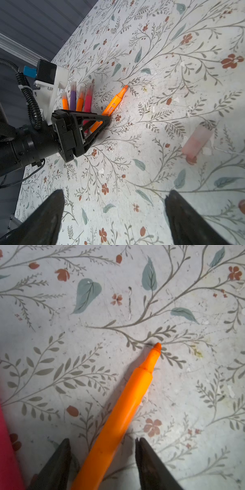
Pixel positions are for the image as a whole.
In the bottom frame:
Input: If the end effector should aim straight at the uncapped orange pen at x=121, y=414, what in-plane move is needed? I need it in cm. A rough figure will do.
Output: Roughly 1 cm right and 2 cm up.
Input: How far is it, along the gripper's heading, from the fingertips to the uncapped orange pen at x=121, y=414? I need it in cm. A rough figure will do.
Output: 1 cm ahead.
